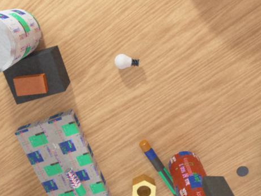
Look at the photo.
How far apart are the block at pixel (30, 84) and the bulb at pixel (125, 61) in real space, point to point? (in cm)
13.7
how far away is the box at pixel (38, 66) from the marker at pixel (157, 165)
(in cm)
25.0
Please give distance of the spot at (92, 31) from the battery at pixel (75, 181). (in cm)
24.0
distance from camera to the spot at (235, 42)? (in cm)
44.9
What is the distance between the spot at (61, 144) and the spot at (104, 153), measured point to point? (in cm)
7.8
delta depth the marker at pixel (157, 165) vs the block at pixel (30, 84)? (in cm)
10.0
